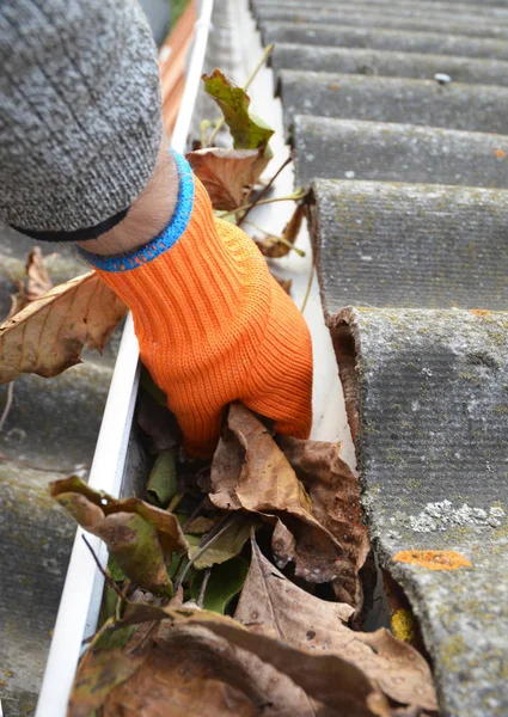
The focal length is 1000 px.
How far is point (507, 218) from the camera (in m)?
0.607
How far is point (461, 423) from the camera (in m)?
0.484
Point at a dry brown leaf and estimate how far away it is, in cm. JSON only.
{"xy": [330, 633], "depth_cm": 43.8}
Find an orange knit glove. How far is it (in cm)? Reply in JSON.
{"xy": [214, 322], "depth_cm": 48.9}
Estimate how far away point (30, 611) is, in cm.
57.4
